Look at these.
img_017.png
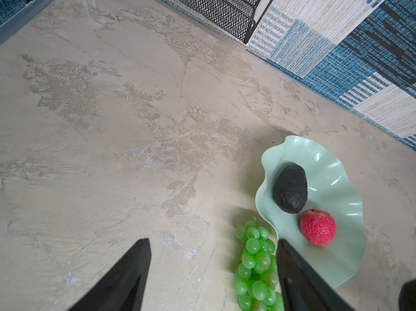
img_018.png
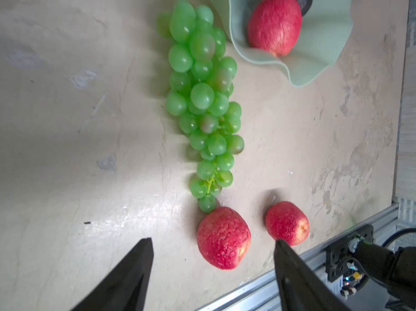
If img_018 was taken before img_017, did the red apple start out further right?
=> no
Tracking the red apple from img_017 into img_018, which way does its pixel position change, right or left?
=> left
